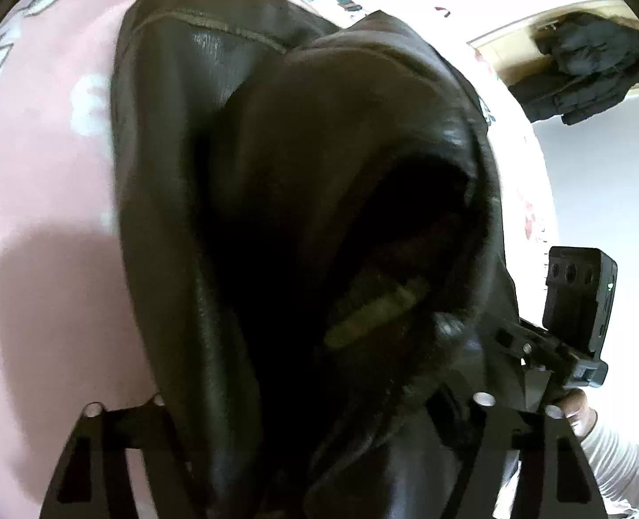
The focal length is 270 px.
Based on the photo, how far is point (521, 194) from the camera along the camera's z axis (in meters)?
0.545

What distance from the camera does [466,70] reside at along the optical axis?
52.2cm

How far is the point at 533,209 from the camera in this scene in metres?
0.614

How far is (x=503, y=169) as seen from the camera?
18.56 inches

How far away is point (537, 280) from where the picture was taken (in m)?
0.538

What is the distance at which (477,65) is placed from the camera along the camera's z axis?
0.630 meters

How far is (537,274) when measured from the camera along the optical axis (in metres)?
0.543

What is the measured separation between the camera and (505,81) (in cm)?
118.6
